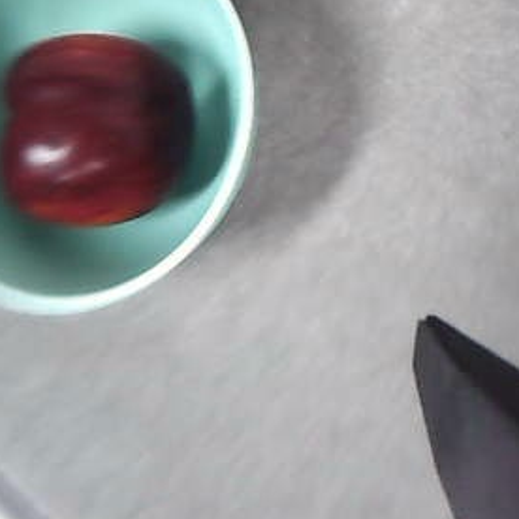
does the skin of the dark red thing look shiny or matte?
shiny, with a bright highlight
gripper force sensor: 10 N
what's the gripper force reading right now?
10 N
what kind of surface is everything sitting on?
a plain grey surface
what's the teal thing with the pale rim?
bowl
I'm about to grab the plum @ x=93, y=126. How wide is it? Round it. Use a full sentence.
For the plum @ x=93, y=126, the width is 2 inches.
